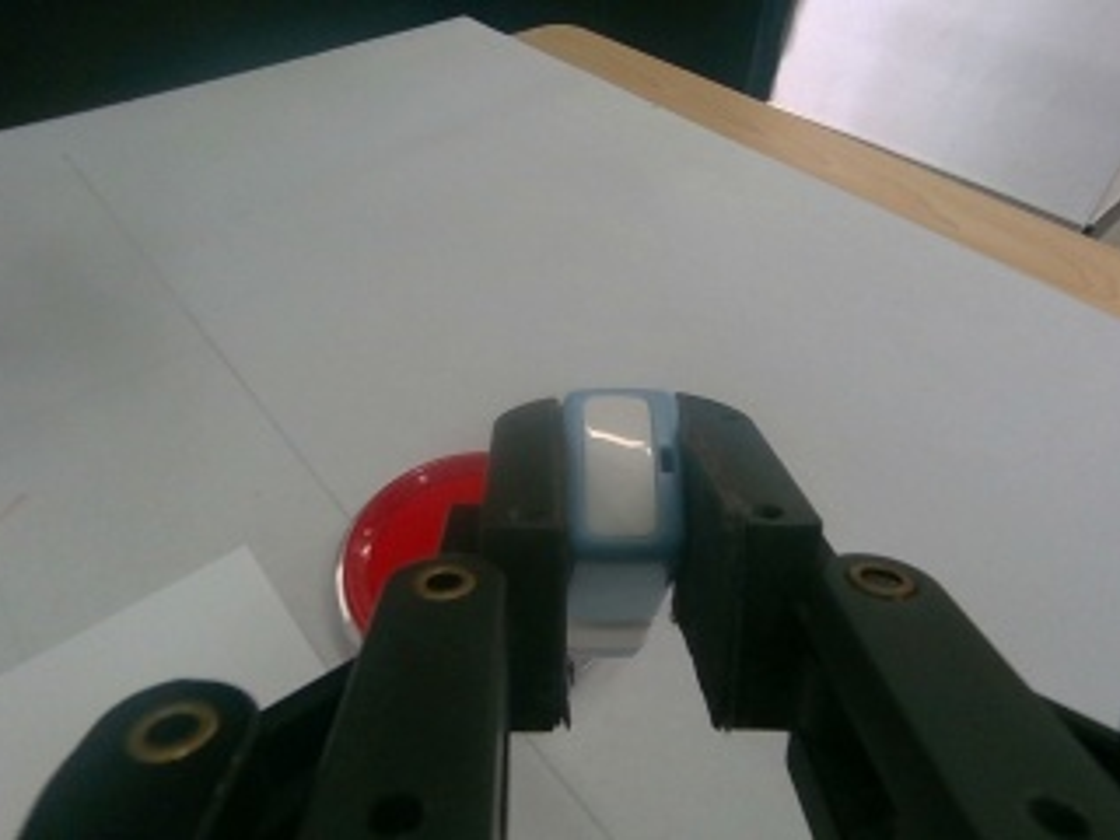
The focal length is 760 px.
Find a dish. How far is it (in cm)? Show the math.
Location: (400, 533)
Opposite edges: (341, 594), (471, 452)
Span in pixels = sqrt((471 - 341)^2 + (594 - 452)^2) = 193 px
Real span: about 5.8 cm
Distance from the camera = focal length * real span / span in pixels = 760 * 5.8 / 193 = 22.8 cm
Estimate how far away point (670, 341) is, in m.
0.301
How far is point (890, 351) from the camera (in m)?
0.298
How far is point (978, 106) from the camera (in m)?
1.446
